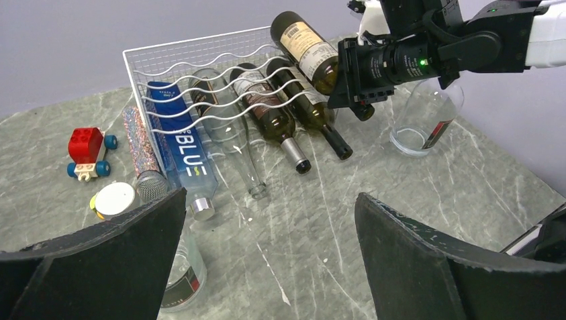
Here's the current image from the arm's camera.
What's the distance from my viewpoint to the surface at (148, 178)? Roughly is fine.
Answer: 48 cm
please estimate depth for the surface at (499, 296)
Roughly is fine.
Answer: 5 cm
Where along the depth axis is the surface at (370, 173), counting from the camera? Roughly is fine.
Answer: 59 cm
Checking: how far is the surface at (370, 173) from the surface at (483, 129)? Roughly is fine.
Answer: 37 cm
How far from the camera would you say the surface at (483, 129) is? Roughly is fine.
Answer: 72 cm
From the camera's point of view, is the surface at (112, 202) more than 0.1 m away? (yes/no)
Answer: yes
